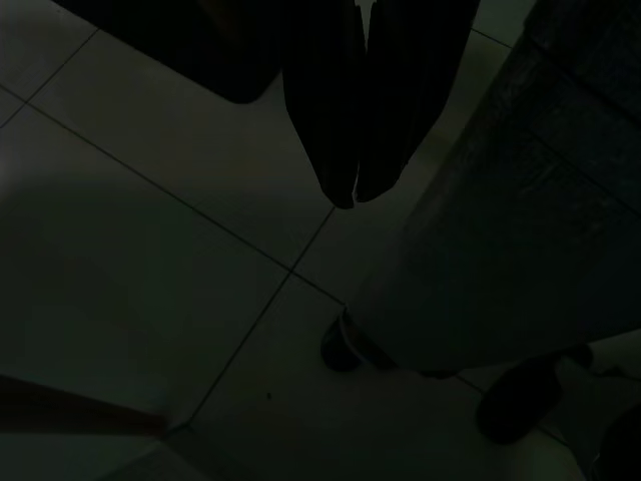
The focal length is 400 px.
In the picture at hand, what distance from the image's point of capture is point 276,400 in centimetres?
54.7

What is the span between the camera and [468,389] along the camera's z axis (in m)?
0.528

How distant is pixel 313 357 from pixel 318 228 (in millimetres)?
189

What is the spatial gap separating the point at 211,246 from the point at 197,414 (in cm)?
24.2

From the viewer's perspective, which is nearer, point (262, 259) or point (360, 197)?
point (360, 197)

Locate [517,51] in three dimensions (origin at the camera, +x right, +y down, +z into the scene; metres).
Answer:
(0.044, -0.045, 0.089)

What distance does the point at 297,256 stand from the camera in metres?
0.599

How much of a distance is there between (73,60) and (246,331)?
637 mm

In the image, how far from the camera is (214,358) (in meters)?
0.565

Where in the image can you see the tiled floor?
(150,261)

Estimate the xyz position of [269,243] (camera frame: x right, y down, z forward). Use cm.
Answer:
(-8.0, -1.0, 60.6)

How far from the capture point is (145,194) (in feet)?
2.141

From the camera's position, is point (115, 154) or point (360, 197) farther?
point (115, 154)

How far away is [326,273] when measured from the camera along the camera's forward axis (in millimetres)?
592

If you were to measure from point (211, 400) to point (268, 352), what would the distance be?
0.101 metres

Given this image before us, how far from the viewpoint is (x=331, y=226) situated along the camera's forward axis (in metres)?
0.609

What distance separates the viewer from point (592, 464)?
0.315 m
